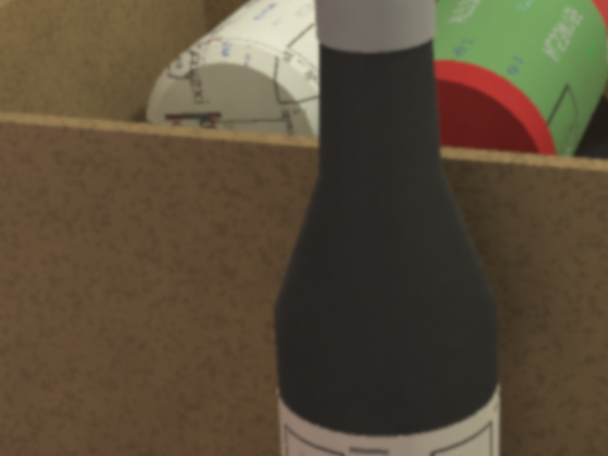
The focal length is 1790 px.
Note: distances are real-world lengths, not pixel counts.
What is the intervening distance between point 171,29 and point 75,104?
95mm

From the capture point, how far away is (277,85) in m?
0.672

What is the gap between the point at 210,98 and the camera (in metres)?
0.684

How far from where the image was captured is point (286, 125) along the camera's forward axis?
0.678 metres

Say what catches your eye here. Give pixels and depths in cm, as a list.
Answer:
- bottle (388, 408): 45.9 cm

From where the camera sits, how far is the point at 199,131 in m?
0.520

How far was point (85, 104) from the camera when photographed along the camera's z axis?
723mm

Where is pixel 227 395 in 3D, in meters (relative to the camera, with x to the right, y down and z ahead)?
(-0.023, 0.051, 0.547)

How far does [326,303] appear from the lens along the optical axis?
0.457 meters

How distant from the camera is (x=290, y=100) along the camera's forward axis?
2.208ft

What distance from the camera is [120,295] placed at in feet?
1.792

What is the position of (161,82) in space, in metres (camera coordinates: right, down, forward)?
(-0.055, -0.056, 0.693)
